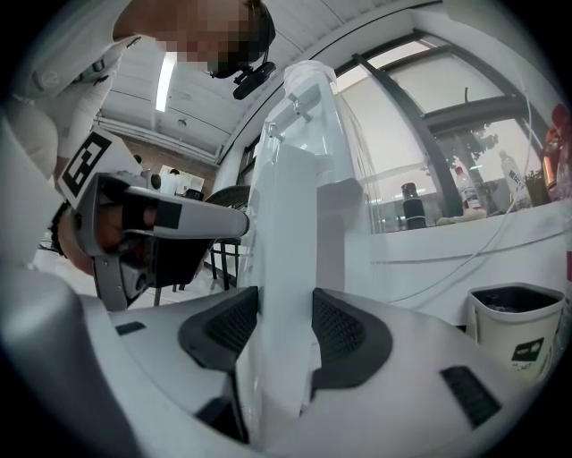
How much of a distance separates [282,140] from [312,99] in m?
0.15

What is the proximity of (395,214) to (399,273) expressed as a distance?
44.3 cm

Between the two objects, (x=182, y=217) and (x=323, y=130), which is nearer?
(x=182, y=217)

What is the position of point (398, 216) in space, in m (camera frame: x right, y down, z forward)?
(0.602, -0.045, 0.606)

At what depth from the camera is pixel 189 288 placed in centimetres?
82.0

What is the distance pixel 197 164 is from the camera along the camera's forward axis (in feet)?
9.63

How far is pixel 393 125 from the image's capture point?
2.156ft

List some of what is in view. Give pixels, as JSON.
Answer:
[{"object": "bin", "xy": [518, 331]}]

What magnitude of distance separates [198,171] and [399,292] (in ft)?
13.08

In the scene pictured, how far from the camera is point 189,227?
8.2cm

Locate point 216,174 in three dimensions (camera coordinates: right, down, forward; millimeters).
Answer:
(-1872, -1328, 3265)

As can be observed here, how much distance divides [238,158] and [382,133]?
265.0cm

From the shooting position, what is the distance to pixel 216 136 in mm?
2654

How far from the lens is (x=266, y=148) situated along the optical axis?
0.42 m

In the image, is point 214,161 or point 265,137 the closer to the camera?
point 265,137

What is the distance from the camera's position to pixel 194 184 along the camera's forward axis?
266.4cm

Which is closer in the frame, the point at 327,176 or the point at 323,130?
the point at 327,176

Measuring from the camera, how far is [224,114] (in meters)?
2.14
